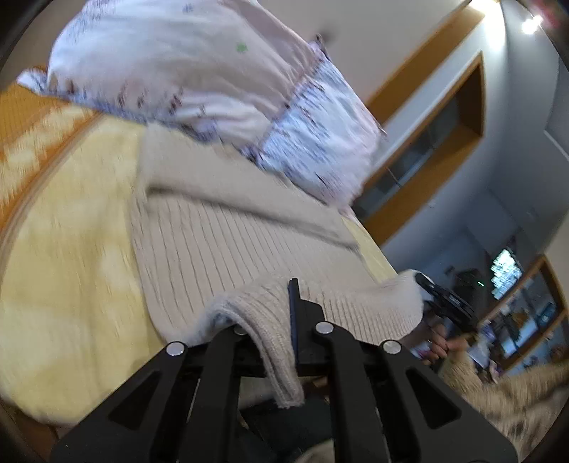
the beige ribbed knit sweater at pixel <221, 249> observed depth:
0.222 meters.
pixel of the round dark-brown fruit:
Not found.
